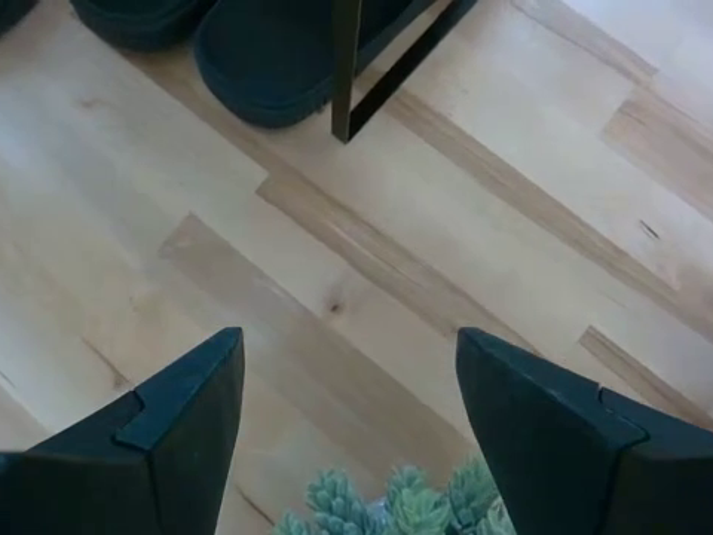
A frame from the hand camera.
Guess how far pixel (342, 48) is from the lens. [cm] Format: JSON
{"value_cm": 18.6}

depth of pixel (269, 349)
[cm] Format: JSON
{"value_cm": 25.1}

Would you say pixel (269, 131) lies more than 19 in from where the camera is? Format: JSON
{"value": false}

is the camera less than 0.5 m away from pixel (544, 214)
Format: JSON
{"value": true}

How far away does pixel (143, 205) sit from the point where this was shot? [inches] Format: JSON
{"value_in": 10.1}

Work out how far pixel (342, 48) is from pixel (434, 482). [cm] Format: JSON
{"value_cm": 20.8}

